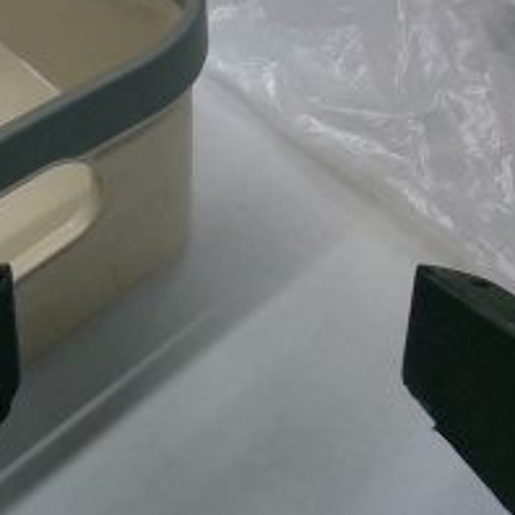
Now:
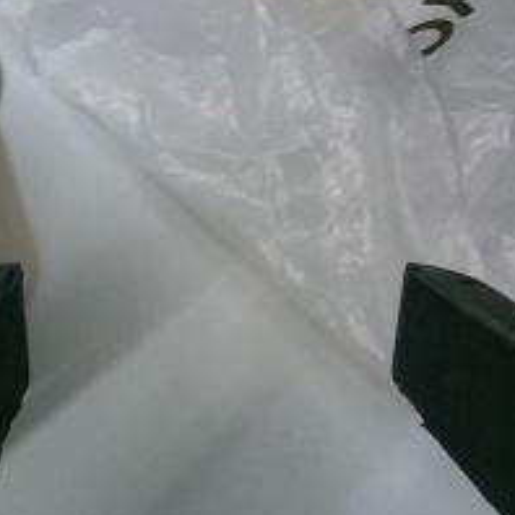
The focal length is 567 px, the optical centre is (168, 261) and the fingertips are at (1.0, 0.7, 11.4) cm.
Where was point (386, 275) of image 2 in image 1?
out of view
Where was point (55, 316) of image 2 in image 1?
[209, 257]
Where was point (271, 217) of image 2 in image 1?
[414, 169]
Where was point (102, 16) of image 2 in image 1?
out of view
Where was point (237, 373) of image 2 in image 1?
[390, 307]
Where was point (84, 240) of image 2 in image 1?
[230, 192]
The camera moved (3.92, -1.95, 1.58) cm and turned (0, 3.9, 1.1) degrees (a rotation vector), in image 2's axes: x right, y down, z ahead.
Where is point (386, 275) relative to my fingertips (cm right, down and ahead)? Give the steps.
Match in image 1: out of view, so can't triangulate
Depth by eye ~ 18.7 cm
Right of the camera = (x - centre x) * depth / focal length = (386 - 168) * 18.7 / 567 = 7.2 cm
Down from the camera = (y - centre y) * depth / focal length = (275 - 261) * 18.7 / 567 = 0.5 cm
From the fingertips = (right, down, depth) - fingertips = (7.2, 0.5, 18.7) - (1.0, 0.7, 11.4) = (6.2, -0.2, 7.3) cm
Between the fingers? no
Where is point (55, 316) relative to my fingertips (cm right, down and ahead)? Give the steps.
Match in image 1: (209, 257)
Lens distortion: small
With the camera's turn undone = (209, 257) rotated by (0, -3.9, -1.1) degrees = (170, 257)
Parallax in x = 170 - 55 = 115 px
Pixels from centre = 170 - 168 = 2 px
Depth = (focal length * move right - pixels from centre * move ahead) / parallax = (567 * 3.92 - 2 * 1.58) / 115 = (2222.64 - 3.16) / 115 = 2219.48 / 115 = 19.3 cm
Right of the camera = (x - centre x) * depth / focal length = (55 - 168) * 19.3 / 567 = -3.8 cm
Down from the camera = (y - centre y) * depth / focal length = (316 - 261) * 19.3 / 567 = 1.9 cm
From the fingertips = (right, down, depth) - fingertips = (-3.8, 1.9, 19.3) - (1.0, 0.7, 11.4) = (-4.8, 1.2, 7.9) cm
Between the fingers? no
